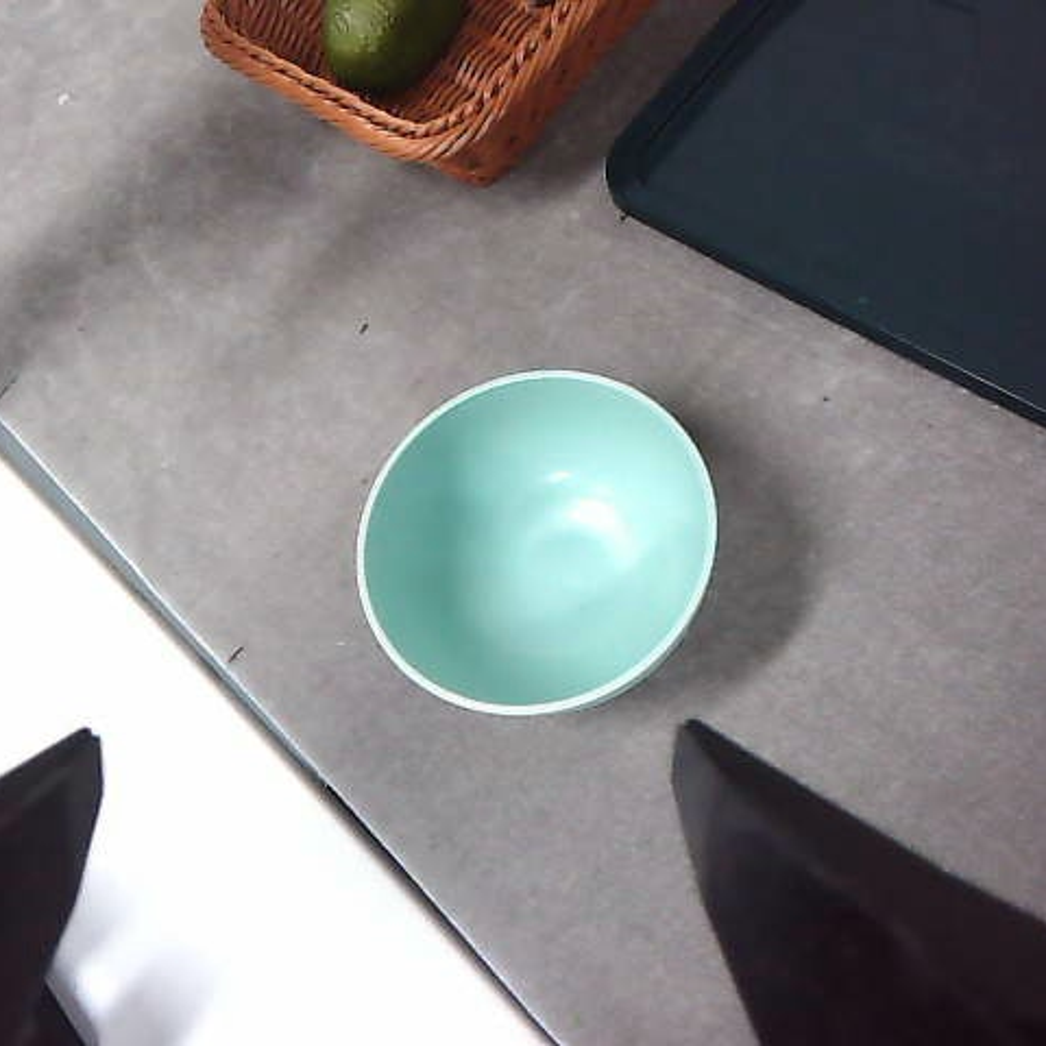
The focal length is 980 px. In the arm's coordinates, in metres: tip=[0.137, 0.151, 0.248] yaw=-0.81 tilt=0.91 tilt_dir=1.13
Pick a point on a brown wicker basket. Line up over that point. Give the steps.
Brown wicker basket: pixel (517, 59)
Where the gripper would land: (689, 911)
Error right in the image ≈ -0.017 m
Error up in the image ≈ 0.307 m
Image right, in the arm's axes = (cos(yaw), sin(yaw)) = (cos(-0.81), sin(-0.81)) = (0.689, -0.724)
Image up, in the arm's axes = (-sin(yaw), cos(yaw)) = (0.724, 0.689)
Move = error right × image right + error up × image up = -0.017 × (0.689, -0.724) + 0.307 × (0.724, 0.689) = (0.211, 0.224) m
New position = tip + move = (0.137, 0.151) + (0.211, 0.224) = (0.348, 0.375) m
Distance to move = √(0.211² + 0.224²) = 0.308 m
Lined up to begin with (within 0.02 m)? 0.308 ≥ 0.02, so no
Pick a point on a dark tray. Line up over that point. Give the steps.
Dark tray: pixel (861, 153)
Where the gripper would land: (689, 911)
Error right in the image ≈ 0.099 m
Error up in the image ≈ 0.269 m
Image right, in the arm's axes = (cos(yaw), sin(yaw)) = (cos(-0.81), sin(-0.81)) = (0.689, -0.724)
Image up, in the arm's axes = (-sin(yaw), cos(yaw)) = (0.724, 0.689)
Move = error right × image right + error up × image up = 0.099 × (0.689, -0.724) + 0.269 × (0.724, 0.689) = (0.263, 0.114) m
New position = tip + move = (0.137, 0.151) + (0.263, 0.114) = (0.400, 0.265) m
Distance to move = √(0.263² + 0.114²) = 0.287 m
Lined up to begin with (within 0.02 m)? 0.287 ≥ 0.02, so no
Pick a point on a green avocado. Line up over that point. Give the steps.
Green avocado: pixel (382, 44)
Where the gripper would land: (689, 911)
Error right in the image ≈ -0.082 m
Error up in the image ≈ 0.364 m
Image right, in the arm's axes = (cos(yaw), sin(yaw)) = (cos(-0.81), sin(-0.81)) = (0.689, -0.724)
Image up, in the arm's axes = (-sin(yaw), cos(yaw)) = (0.724, 0.689)
Move = error right × image right + error up × image up = -0.082 × (0.689, -0.724) + 0.364 × (0.724, 0.689) = (0.207, 0.310) m
New position = tip + move = (0.137, 0.151) + (0.207, 0.310) = (0.344, 0.461) m
Distance to move = √(0.207² + 0.310²) = 0.373 m
Lined up to begin with (within 0.02 m)? 0.373 ≥ 0.02, so no
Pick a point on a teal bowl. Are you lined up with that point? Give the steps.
Teal bowl: pixel (537, 534)
Where the gripper would land: (689, 911)
Error right in the image ≈ -0.038 m
Error up in the image ≈ 0.133 m
Image right, in the arm's axes = (cos(yaw), sin(yaw)) = (cos(-0.81), sin(-0.81)) = (0.689, -0.724)
Image up, in the arm's axes = (-sin(yaw), cos(yaw)) = (0.724, 0.689)
Move = error right × image right + error up × image up = -0.038 × (0.689, -0.724) + 0.133 × (0.724, 0.689) = (0.070, 0.119) m
New position = tip + move = (0.137, 0.151) + (0.070, 0.119) = (0.207, 0.270) m
Distance to move = √(0.070² + 0.119²) = 0.138 m
Lined up (within 0.02 m)? 0.138 ≥ 0.02, so no
